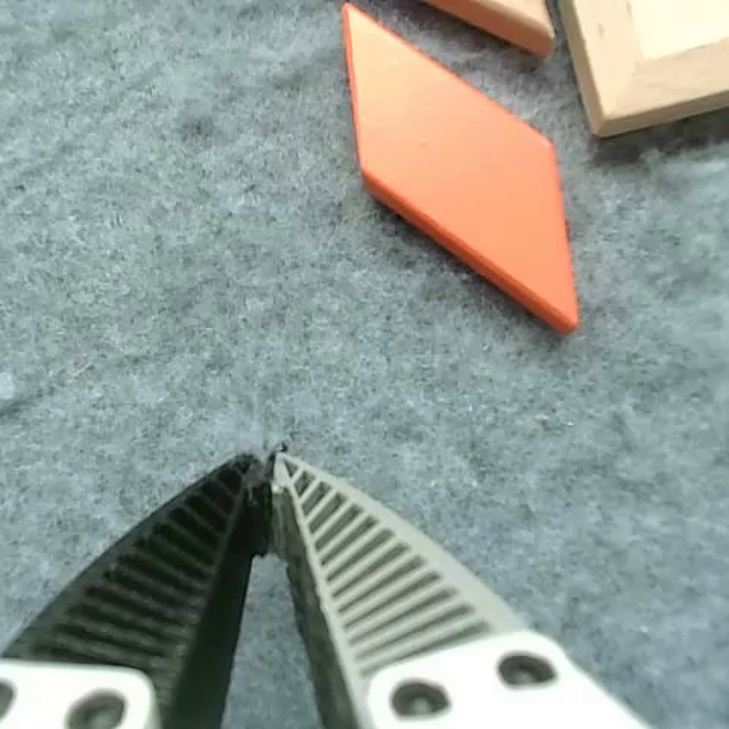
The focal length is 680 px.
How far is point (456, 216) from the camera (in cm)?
12.5
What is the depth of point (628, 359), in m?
0.128
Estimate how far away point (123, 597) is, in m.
0.091
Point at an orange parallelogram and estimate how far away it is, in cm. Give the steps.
Position in the image: (462, 161)
Opposite edges: (415, 226), (502, 107)
Span in pixels = √((502 - 415)² + (226 - 107)²) = 147 px
True span ≈ 2.6 cm
Distance from the camera = focal length × true span / span in pixels = 680 × 2.6 / 147 = 12.0 cm
